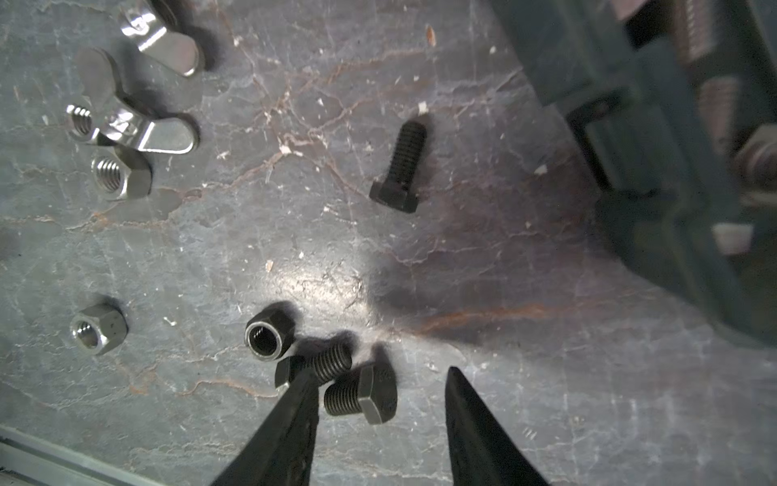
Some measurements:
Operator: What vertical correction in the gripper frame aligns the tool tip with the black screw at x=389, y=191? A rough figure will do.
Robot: 5cm up
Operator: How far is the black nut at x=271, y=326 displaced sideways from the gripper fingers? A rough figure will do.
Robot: 5cm to the left
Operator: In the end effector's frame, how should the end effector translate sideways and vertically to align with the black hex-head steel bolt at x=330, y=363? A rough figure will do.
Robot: 2cm to the left, 2cm down
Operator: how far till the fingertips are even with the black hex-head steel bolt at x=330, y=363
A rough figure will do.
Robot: About 3cm
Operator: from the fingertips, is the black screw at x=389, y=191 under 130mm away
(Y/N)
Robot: Y
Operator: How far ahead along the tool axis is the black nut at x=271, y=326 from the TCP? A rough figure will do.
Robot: About 4cm
